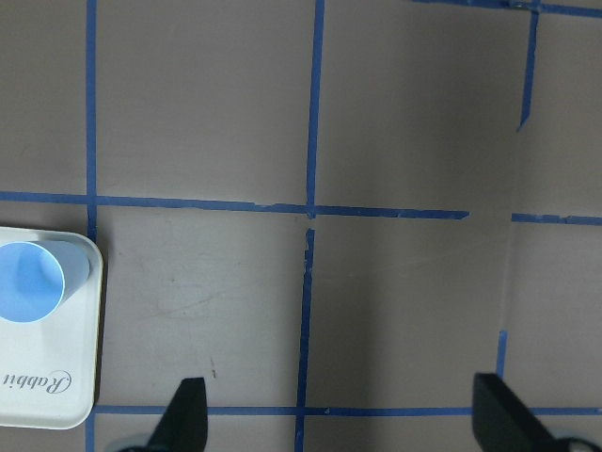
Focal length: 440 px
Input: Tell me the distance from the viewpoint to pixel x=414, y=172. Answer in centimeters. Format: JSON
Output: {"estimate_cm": 50.0}
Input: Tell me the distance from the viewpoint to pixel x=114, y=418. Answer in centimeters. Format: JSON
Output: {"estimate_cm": 50.0}
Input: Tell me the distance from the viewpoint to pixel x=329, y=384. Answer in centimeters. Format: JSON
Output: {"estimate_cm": 51.7}
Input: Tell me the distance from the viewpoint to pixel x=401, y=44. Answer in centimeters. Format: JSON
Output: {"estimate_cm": 48.4}
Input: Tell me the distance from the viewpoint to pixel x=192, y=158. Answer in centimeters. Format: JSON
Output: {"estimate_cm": 47.9}
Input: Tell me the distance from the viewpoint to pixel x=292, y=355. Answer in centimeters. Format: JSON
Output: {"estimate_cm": 51.0}
